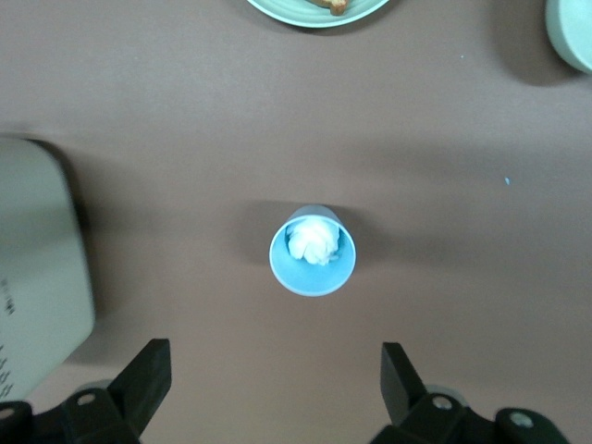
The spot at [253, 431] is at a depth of 491 millimetres.
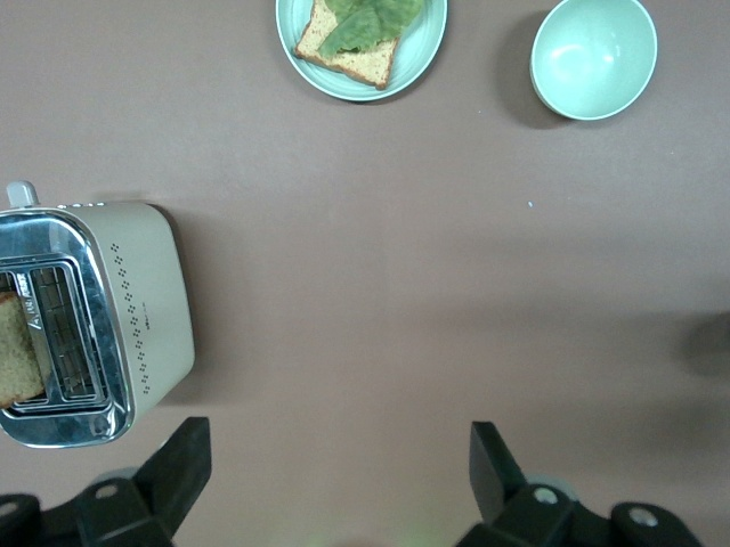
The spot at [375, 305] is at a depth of 604 millimetres.
